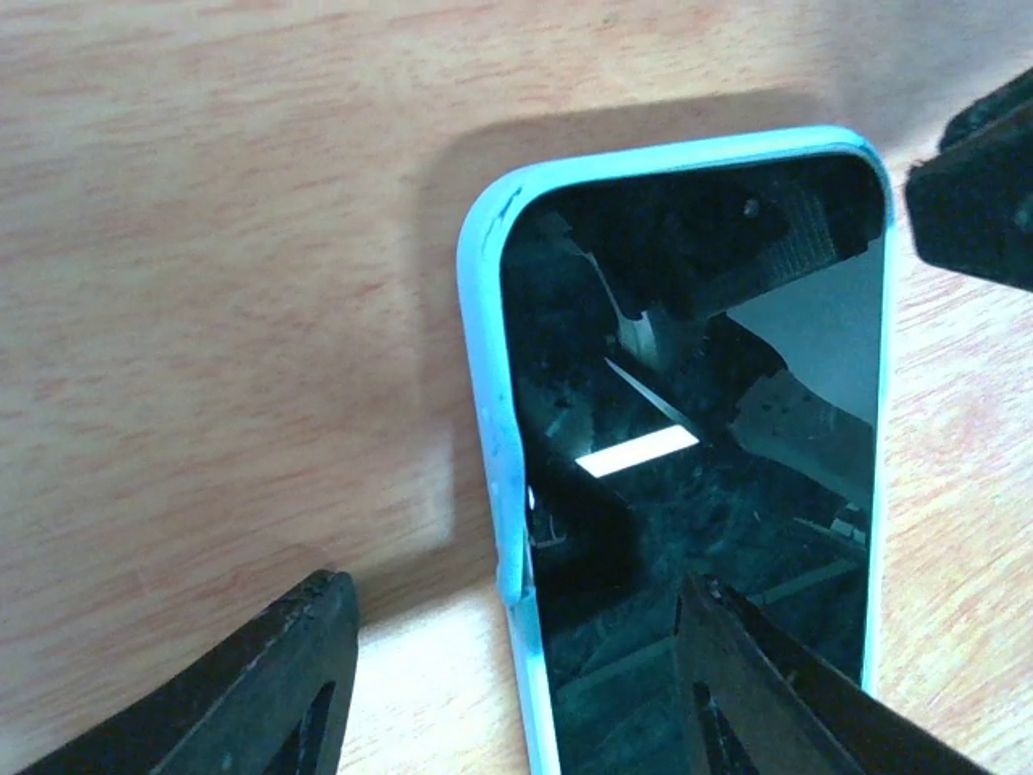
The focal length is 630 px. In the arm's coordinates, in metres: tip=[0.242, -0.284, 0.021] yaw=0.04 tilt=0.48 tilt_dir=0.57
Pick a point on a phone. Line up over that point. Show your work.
Phone: at (675, 305)
Where the gripper would land: (507, 596)
Error right in the picture: about 0.028 m
Error up in the picture: about 0.045 m
Picture right, in the arm's axes = (cos(yaw), sin(yaw)) = (cos(0.04), sin(0.04)) = (0.999, 0.040)
Picture up, in the arm's axes = (-sin(yaw), cos(yaw)) = (-0.040, 0.999)
Move = error right * picture right + error up * picture up = 0.028 * (0.999, 0.040) + 0.045 * (-0.040, 0.999) = (0.026, 0.046) m
New position = tip + move = (0.242, -0.284) + (0.026, 0.046) = (0.268, -0.238) m
Length of the move = sqrt(0.026^2 + 0.046^2) = 0.053 m
Lined up already (within 0.02 m)? 0.053 >= 0.02, so no
